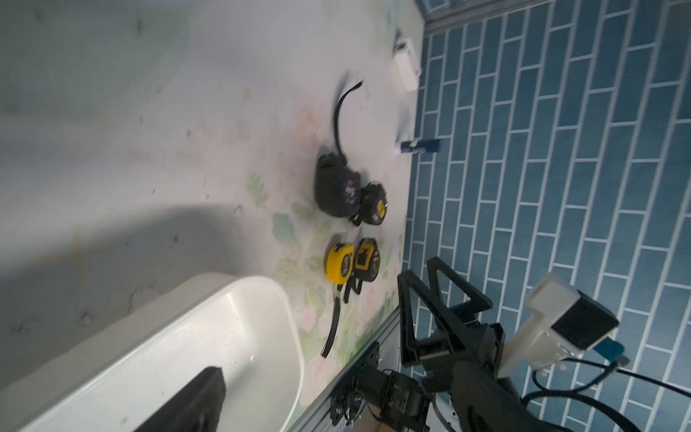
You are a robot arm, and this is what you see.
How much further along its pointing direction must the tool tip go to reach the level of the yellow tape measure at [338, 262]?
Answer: 9.6 in
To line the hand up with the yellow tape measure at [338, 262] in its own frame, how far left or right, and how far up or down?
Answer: right: 0.1 in and down: 4.5 in
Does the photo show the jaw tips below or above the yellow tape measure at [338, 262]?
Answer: below
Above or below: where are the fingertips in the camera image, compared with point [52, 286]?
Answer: below
